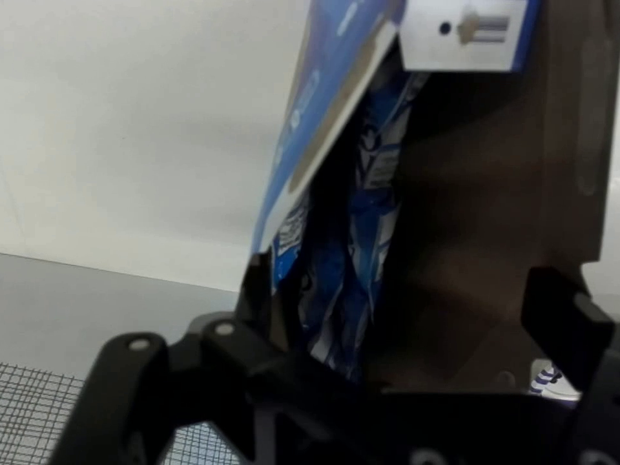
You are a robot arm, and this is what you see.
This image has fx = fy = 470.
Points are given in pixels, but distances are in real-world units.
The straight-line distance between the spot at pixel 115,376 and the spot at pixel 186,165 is 206 mm.
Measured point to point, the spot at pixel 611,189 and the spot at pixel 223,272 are 266 mm apart.
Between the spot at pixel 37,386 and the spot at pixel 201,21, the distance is 207 mm.
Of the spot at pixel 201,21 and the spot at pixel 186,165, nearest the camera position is the spot at pixel 201,21.
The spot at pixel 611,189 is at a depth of 313 mm.
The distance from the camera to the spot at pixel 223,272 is 335 mm.
